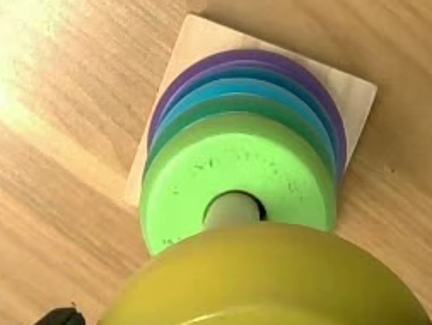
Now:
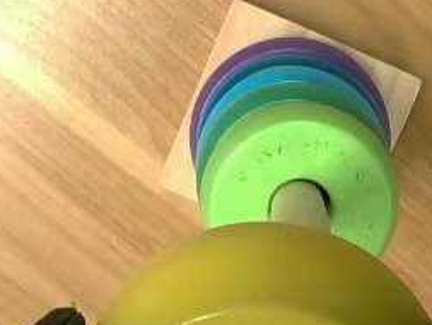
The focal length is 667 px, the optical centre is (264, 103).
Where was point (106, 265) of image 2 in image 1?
[77, 282]
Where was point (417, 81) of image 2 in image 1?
[373, 87]
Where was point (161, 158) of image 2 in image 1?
[124, 173]
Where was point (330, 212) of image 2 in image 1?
[266, 223]
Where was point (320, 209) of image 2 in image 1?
[250, 220]
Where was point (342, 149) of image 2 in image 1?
[273, 160]
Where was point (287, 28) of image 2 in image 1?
[240, 40]
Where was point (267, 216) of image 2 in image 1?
[203, 228]
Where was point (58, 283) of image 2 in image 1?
[31, 301]
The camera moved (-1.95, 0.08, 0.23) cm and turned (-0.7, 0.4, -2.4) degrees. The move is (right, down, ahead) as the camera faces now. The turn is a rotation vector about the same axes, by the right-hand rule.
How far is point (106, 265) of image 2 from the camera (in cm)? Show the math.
In image 1: (77, 282)
Lens distortion: small
Corrected for the turn = (77, 282) rotated by (0.7, -0.4, 2.4) degrees = (65, 266)
Disparity in x = 65 - 106 = -41 px
Pixels from centre = 65 - 264 = -199 px
Depth = (focal length · move right - pixels from centre · move ahead) / disparity = (667 · (-1.95) - (-199) · 0.23) / (-41) = (-1300.65 - (-45.77)) / (-41) = -1254.88 / (-41) = 30.6 cm
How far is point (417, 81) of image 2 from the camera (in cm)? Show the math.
In image 1: (373, 87)
Lens distortion: small
Corrected for the turn = (373, 87) rotated by (0.7, -0.4, 2.4) degrees = (369, 83)
Disparity in x = 369 - 417 = -48 px
Pixels from centre = 369 - 264 = 105 px
Depth = (focal length · move right - pixels from centre · move ahead) / disparity = (667 · (-1.95) - 105 · 0.23) / (-48) = (-1300.65 - 24.15) / (-48) = -1324.8 / (-48) = 27.6 cm
